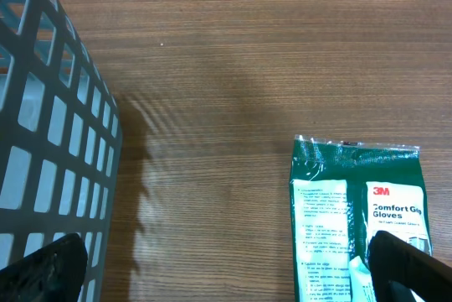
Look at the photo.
[request] My fingers vs the dark grid-walled basket at (40, 137): how far apart, left to right?
[reply] 10cm to the left
[request] Estimate depth: the dark grid-walled basket at (40, 137).
[reply] approx. 14cm
[request] How far is the packet at (356, 184) in front of your fingers, counting only the direction they point?
[reply] approx. 16cm
